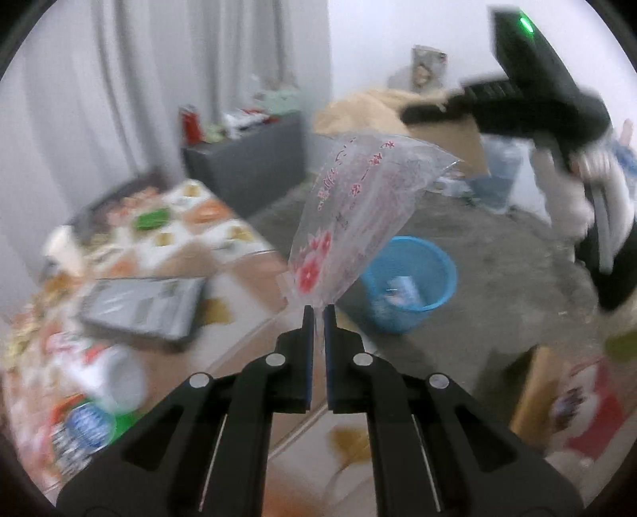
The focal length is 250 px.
**Does the camera see the blue bin @ (x=410, y=282) at a greater distance than the spot at (x=286, y=118)? Reply YES or NO.**
NO

**distance camera the spot at (x=314, y=419)
Give it in cm. Reply in plain English.**
17.4 cm or so.

**Camera distance of the spot at (x=226, y=300)? Give it in cm. Reply in plain English.**
It's roughly 27.1 cm from the lens.

**From the spot at (x=286, y=118), how far is the blue bin @ (x=410, y=282)? Give it in cm. Reply in plain English.**
95.2 cm

**Seen from the camera, which is farther off, the spot at (x=526, y=297) or the spot at (x=301, y=111)? Reply in plain English.**
The spot at (x=301, y=111), it's more distant.

**Measure the straight-line distance from the spot at (x=301, y=111) to the spot at (x=231, y=346). Give it in cm. Reply in plain English.**
128.4 cm or so.

**Tell me the distance from the viewpoint to the spot at (x=231, y=346). Give it in cm. Reply in plain English.**
About 22.8 cm from the camera.

